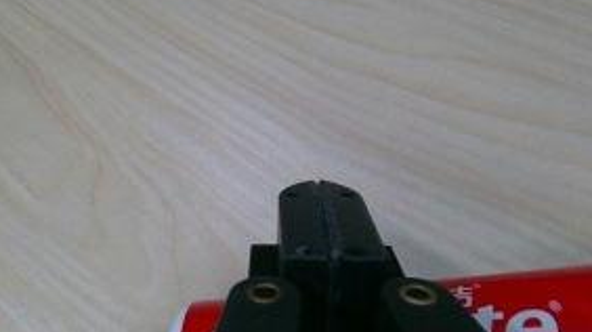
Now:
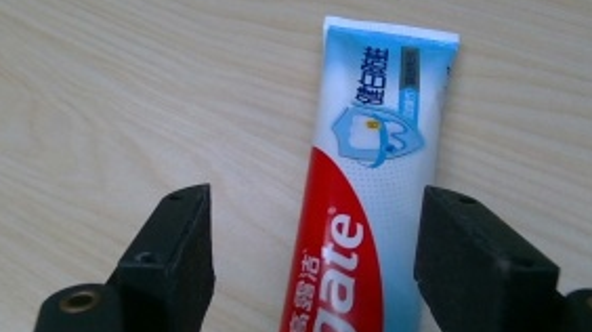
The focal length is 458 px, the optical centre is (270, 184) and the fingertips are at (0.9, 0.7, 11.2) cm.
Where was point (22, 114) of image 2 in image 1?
[81, 181]
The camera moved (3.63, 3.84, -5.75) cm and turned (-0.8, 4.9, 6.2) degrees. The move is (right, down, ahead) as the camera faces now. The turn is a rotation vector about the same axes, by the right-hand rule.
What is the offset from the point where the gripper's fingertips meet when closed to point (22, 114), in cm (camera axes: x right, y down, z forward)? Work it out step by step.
Match in image 1: (81, 181)
Lens distortion: small
Corrected for the turn = (81, 181) rotated by (0.8, -4.9, -6.2) degrees = (34, 198)
Disparity in y = 198 - 114 = 84 px
Pixels from centre = 198 - 184 = 14 px
Depth = (focal length × move down - pixels from centre × move ahead) / disparity = (458 × 3.84 - 14 × (-5.75)) / 84 = (1758.72 - (-80.5)) / 84 = 1839.22 / 84 = 21.9 cm
Right of the camera ≈ -12.0 cm
Down from the camera ≈ -3.4 cm
From the fingertips = (right, down, depth) - fingertips = (-12.0, -3.4, 21.9) - (0.9, 0.7, 11.2) = (-12.9, -4.1, 10.7) cm
Between the fingers? no
